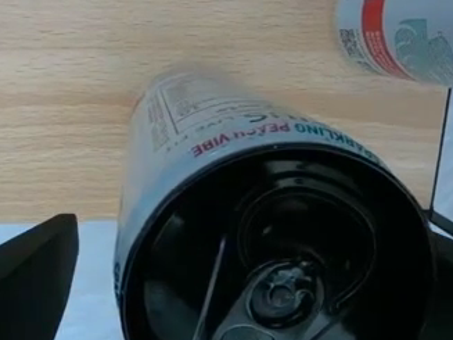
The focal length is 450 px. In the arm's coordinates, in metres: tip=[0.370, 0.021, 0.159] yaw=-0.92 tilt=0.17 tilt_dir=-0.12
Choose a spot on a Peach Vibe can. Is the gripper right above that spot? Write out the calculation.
Peach Vibe can: at (266, 254)
Spot straight below the gripper: (220, 232)
Gap right in the image ≈ 0.004 m
Gap up in the image ≈ 0.004 m
Image right, in the arm's axes = (cos(yaw), sin(yaw)) = (cos(-0.92), sin(-0.92)) = (0.606, -0.796)
Image up, in the arm's axes = (-sin(yaw), cos(yaw)) = (0.796, 0.606)
Move = gap right · image right + gap up · image up = 0.004 · (0.606, -0.796) + 0.004 · (0.796, 0.606) = (0.006, -0.001) m
Target = tip + move = (0.370, 0.021) + (0.006, -0.001) = (0.376, 0.020) m
Distance to move = √(0.006² + (-0.001)²) = 0.006 m
Lined up (within 0.02 m)? 0.006 < 0.02, so yes
